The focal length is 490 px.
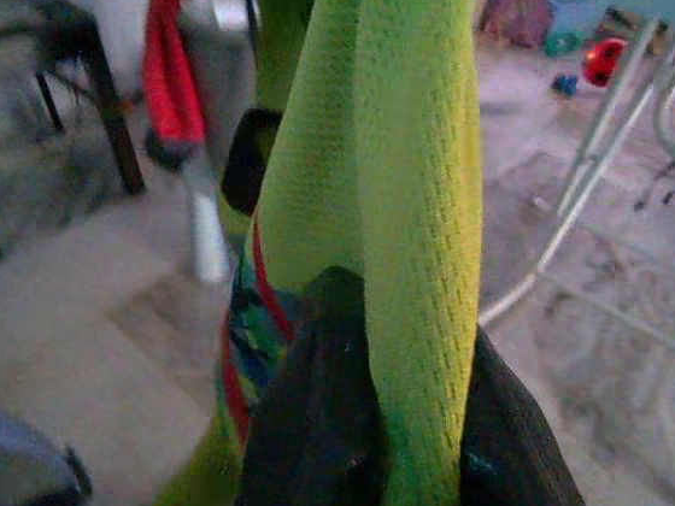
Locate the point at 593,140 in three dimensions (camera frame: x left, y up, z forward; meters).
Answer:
(-0.428, 0.188, 0.804)

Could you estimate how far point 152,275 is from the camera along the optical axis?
3.391ft

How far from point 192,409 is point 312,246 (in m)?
0.83

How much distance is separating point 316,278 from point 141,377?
88.4 cm

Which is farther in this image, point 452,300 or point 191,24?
point 191,24

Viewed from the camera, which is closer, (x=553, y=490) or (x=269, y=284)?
(x=553, y=490)

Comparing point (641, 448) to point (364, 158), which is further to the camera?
point (641, 448)

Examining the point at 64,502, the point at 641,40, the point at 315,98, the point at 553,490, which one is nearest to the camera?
the point at 553,490

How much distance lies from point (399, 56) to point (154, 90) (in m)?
0.71

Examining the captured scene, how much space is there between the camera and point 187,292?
100.7 cm

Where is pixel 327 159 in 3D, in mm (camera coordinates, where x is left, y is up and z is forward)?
(2, 16, 86)

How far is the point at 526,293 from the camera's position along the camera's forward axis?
1.05 metres

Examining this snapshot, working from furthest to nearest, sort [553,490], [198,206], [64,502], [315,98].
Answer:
1. [198,206]
2. [64,502]
3. [315,98]
4. [553,490]

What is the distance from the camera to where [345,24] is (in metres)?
0.07

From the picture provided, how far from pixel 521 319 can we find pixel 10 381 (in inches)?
38.42

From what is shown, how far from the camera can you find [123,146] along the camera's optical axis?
111.6 cm

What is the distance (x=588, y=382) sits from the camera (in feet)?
3.00

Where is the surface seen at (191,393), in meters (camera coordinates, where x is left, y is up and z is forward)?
(0.260, -0.250, 0.865)

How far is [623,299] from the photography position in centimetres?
105.8

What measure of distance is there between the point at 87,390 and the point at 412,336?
947 mm

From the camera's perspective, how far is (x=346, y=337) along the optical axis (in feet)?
0.21

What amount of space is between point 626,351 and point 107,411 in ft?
3.24

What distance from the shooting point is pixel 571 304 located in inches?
40.91
